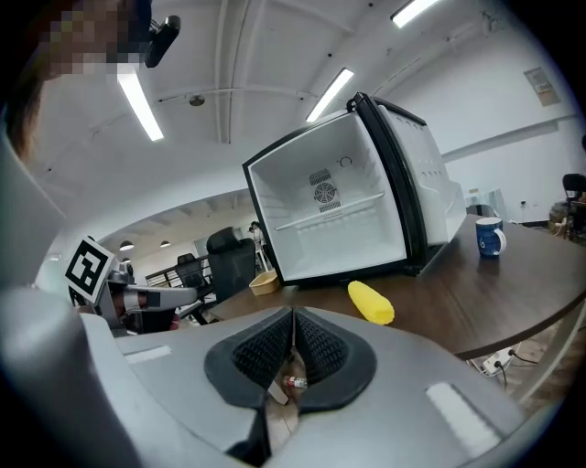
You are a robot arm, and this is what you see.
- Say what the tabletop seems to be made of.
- Dark brown wood or wood laminate
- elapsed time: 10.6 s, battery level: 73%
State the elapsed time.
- 10.6 s
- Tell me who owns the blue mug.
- I can't tell from the photo who owns the mug.
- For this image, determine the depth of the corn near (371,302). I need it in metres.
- 0.2 meters
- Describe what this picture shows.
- A wide-angle view over a gripper's jaws shows a brown table with an open white-lined cooler box, a yellow object, a small basket and a blue mug in an office-like room.
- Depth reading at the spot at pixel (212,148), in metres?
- 2.8 meters
